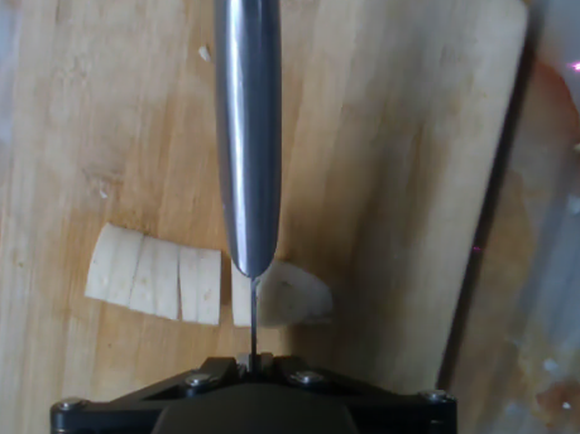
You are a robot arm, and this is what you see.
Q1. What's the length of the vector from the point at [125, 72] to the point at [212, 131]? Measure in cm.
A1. Roughly 5.0 cm in a straight line.

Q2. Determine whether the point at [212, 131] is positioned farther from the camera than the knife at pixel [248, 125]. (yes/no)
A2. Yes.

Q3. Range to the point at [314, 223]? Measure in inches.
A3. 11.3 in, roughly.

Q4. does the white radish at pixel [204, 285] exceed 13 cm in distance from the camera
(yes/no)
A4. Yes.

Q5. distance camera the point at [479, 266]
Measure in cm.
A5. About 31.2 cm.

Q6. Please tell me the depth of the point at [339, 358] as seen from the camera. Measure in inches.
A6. I'd say 11.9 in.

